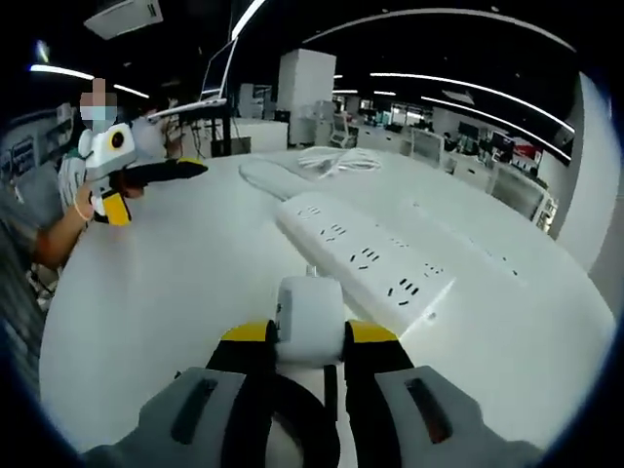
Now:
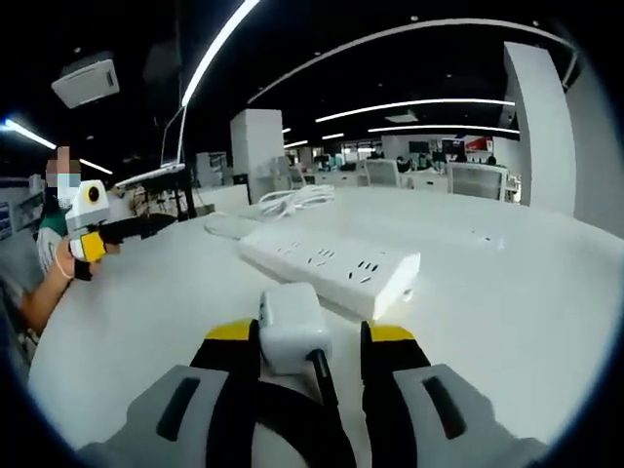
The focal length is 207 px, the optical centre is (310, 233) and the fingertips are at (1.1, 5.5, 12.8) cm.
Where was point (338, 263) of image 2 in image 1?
[381, 273]
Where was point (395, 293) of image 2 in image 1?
[423, 317]
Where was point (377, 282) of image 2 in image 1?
[414, 310]
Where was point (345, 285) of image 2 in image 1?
[383, 302]
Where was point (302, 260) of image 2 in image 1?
[345, 255]
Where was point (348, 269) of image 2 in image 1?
[389, 283]
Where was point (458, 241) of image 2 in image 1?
[489, 265]
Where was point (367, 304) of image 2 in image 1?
[399, 327]
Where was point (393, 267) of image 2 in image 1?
[432, 297]
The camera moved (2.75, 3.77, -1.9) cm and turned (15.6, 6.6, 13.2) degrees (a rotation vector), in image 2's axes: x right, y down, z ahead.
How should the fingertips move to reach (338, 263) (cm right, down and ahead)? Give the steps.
Same point in image 1: (381, 273)
Lens distortion: small
Corrected for the turn = (381, 273) rotated by (-15.6, -6.6, -13.2) degrees = (374, 317)
Shift in y = 317 − 263 = 54 px
Pixels from centre = 317 − 233 = 84 px
Depth = (focal length × move down − pixels from centre × move ahead) ÷ shift = (207 × 3.77 − 84 × (-1.9)) ÷ 54 = (780.39 − (-159.6)) ÷ 54 = 939.99 ÷ 54 = 17.4 cm
Right of the camera = (x − centre x) × depth ÷ focal length = (338 − 310) × 17.4 ÷ 207 = 2.4 cm
Down from the camera = (y − centre y) × depth ÷ focal length = (263 − 233) × 17.4 ÷ 207 = 2.5 cm
Offset = (right, down, depth) − fingertips = (2.4, 2.5, 17.4) − (1.1, 5.5, 12.8) = (1.3, -3.0, 4.6) cm
Would closing now pinch that exact spot? no
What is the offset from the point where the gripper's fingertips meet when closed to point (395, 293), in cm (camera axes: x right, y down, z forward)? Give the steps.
Same point in image 1: (423, 317)
Lens distortion: too large to triangulate
Depth by eye ≈ 15.0 cm
Right of the camera ≈ 6.8 cm
Down from the camera ≈ 4.8 cm
Offset = (right, down, depth) − fingertips = (6.8, 4.8, 15.0) − (1.1, 5.5, 12.8) = (5.7, -0.7, 2.2) cm
Would closing now pinch that exact spot? no
